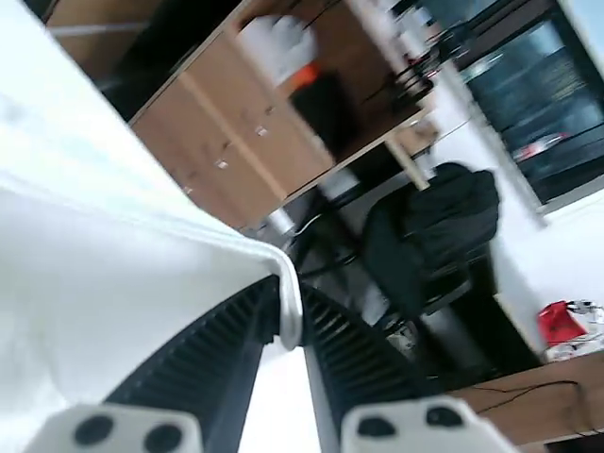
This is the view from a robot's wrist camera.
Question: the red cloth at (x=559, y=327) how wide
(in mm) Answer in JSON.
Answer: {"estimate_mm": 169}

